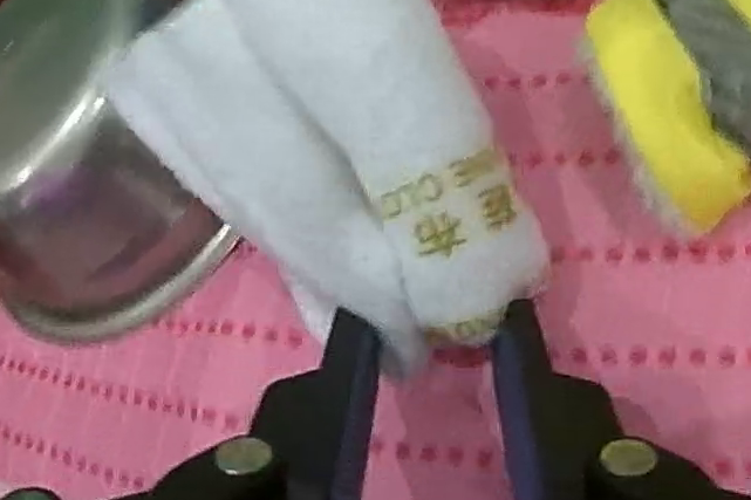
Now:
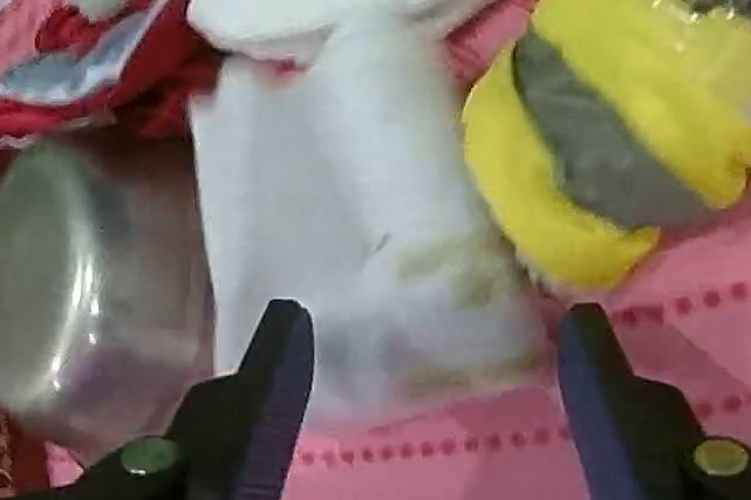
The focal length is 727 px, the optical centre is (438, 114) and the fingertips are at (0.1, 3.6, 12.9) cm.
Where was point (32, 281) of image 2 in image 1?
[33, 81]
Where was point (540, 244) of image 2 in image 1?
[669, 161]
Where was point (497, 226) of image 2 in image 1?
[620, 139]
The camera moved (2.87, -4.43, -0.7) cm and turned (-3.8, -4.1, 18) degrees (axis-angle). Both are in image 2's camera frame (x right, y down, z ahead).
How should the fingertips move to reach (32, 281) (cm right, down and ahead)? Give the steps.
Same point in image 1: (33, 81)
Lens distortion: too large to triangulate
Estimated depth ≈ 20.2 cm
Right of the camera ≈ -13.0 cm
Down from the camera ≈ 5.4 cm
Offset = (right, down, depth) − fingertips = (-13.0, 5.4, 20.2) − (0.1, 3.6, 12.9) = (-13.1, 1.8, 7.3) cm
Between the fingers? no
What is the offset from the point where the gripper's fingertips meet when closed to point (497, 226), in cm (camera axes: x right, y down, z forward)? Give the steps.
Same point in image 1: (620, 139)
Lens distortion: small
With the camera's turn undone = (620, 139) rotated by (3.8, 4.1, -18) degrees = (667, 24)
Disparity in y = 24 − 226 = -202 px
Pixels from centre = 24 − 114 = -90 px
Depth = (focal length × move down − pixels from centre × move ahead) / disparity = (727 × (-4.43) − (-90) × (-0.7)) / (-202) = (-3220.61 − 63) / (-202) = -3283.61 / (-202) = 16.3 cm
Right of the camera = (x − centre x) × depth / focal length = (497 − 438) × 16.3 / 727 = 1.3 cm
Down from the camera = (y − centre y) × depth / focal length = (226 − 114) × 16.3 / 727 = 2.5 cm
Offset = (right, down, depth) − fingertips = (1.3, 2.5, 16.3) − (0.1, 3.6, 12.9) = (1.2, -1.1, 3.4) cm
Between the fingers? no
